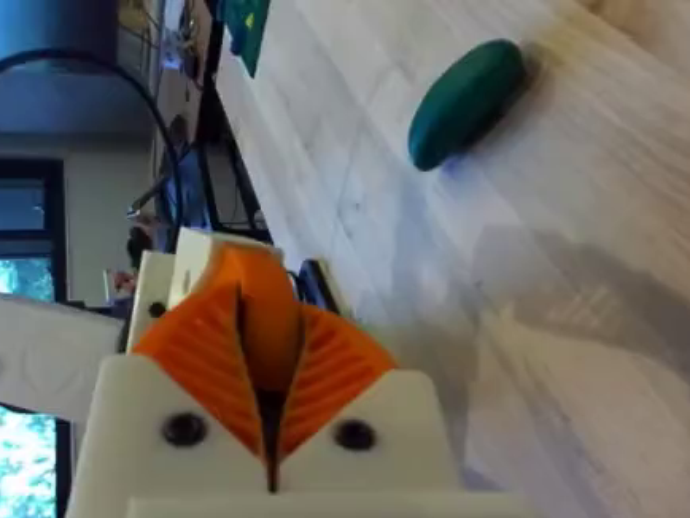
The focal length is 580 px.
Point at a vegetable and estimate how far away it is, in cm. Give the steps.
Location: (469, 102)
Endpoints: (410, 157), (519, 48)
Size in pixels = sqrt((519 - 410)^2 + (157 - 48)^2) = 154 px
Actual size ≈ 8.1 cm
Distance = focal length * actual size / size in pixels = 580 * 8.1 / 154 = 30.5 cm
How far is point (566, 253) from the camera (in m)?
0.277
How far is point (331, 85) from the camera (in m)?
0.521
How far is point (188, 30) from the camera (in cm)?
168.7
